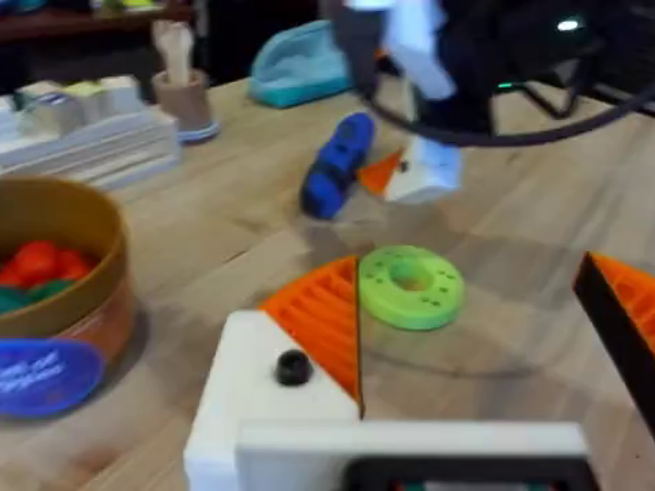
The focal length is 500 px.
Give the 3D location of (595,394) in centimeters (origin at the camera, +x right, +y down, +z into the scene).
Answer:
(19.5, 10.9, 35.3)

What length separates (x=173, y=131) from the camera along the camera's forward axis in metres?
0.54

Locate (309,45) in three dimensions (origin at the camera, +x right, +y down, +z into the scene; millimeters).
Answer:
(-26, -285, 714)

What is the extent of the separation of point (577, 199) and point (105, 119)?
530 millimetres

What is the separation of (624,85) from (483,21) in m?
1.69

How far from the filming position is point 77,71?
99.56 inches

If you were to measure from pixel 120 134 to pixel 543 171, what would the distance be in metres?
0.50

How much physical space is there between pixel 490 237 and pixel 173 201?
322mm

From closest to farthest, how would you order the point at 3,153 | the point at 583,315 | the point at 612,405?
the point at 612,405 → the point at 583,315 → the point at 3,153

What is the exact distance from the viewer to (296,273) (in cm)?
43.2

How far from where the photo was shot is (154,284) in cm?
40.8

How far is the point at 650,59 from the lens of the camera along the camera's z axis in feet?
5.08

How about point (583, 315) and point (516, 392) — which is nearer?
point (516, 392)

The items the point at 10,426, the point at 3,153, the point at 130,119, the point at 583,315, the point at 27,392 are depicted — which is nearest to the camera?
the point at 27,392

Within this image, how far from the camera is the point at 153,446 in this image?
0.30 meters

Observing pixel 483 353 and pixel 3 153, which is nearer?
pixel 483 353

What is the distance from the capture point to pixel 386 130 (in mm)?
682

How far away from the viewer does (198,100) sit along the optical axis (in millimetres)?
588

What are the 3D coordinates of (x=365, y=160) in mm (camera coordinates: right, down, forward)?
(46, -103, 601)

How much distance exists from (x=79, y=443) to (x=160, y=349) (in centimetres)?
7.8

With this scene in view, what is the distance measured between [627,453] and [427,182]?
226 mm

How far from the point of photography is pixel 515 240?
499 mm

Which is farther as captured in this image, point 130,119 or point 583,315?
point 130,119
